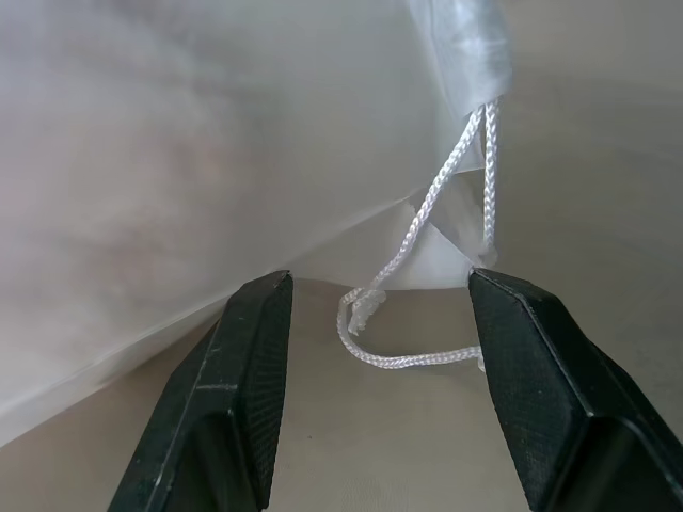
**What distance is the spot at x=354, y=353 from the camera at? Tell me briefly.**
The distance between the lens and the spot at x=354, y=353 is 109 millimetres.

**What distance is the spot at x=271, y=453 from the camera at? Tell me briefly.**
The distance between the lens and the spot at x=271, y=453 is 72 millimetres.

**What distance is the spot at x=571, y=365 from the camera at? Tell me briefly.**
The distance between the lens and the spot at x=571, y=365 is 63 millimetres.

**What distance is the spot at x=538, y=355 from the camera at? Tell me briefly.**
The distance between the lens and the spot at x=538, y=355 is 68 millimetres.

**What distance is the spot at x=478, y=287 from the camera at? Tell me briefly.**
The distance between the lens and the spot at x=478, y=287 is 98 millimetres.

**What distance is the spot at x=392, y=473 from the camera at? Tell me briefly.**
The distance between the lens and the spot at x=392, y=473 is 98 millimetres.

